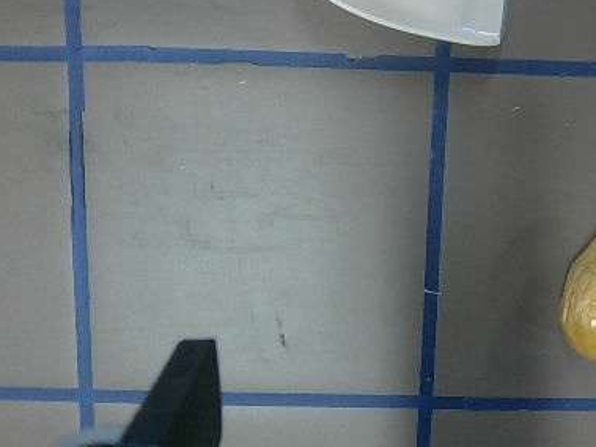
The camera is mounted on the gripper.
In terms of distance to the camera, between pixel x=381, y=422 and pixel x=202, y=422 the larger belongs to pixel x=381, y=422.
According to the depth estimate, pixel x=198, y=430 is 13 cm from the camera.
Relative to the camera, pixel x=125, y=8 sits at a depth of 48 cm.
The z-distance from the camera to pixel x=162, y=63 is 48 cm.
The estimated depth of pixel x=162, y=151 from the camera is 49 cm.
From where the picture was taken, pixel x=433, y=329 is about 49 cm away.
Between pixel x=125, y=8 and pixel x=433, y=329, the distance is 29 cm.
